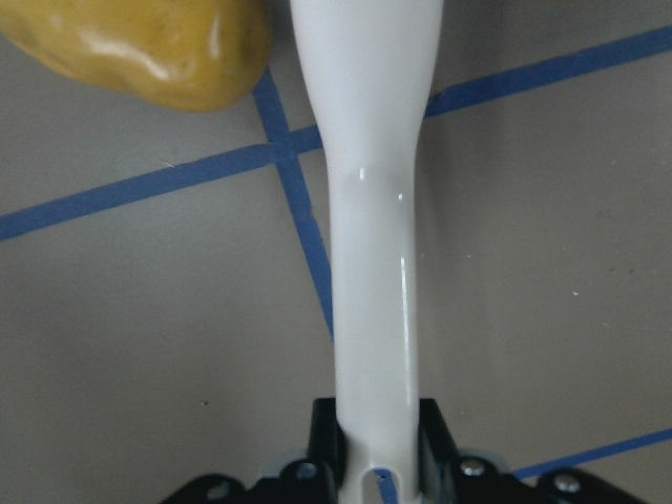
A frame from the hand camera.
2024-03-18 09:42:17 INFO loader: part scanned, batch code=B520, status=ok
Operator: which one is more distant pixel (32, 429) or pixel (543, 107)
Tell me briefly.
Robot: My answer is pixel (32, 429).
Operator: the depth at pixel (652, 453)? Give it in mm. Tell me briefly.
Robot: The depth is 309 mm.
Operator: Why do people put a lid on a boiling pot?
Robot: A lid traps heat, so the water boils faster and less energy is wasted.
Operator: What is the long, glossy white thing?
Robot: It looks like the handle of a smooth white utensil, possibly a spoon.
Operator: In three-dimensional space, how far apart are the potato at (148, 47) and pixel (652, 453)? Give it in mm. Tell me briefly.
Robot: roughly 359 mm
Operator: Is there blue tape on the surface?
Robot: Yes, blue tape lines cross the surface.
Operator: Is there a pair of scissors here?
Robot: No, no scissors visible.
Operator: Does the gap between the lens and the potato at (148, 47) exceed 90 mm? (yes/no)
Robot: yes
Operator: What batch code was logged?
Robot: The logged batch code was B520.
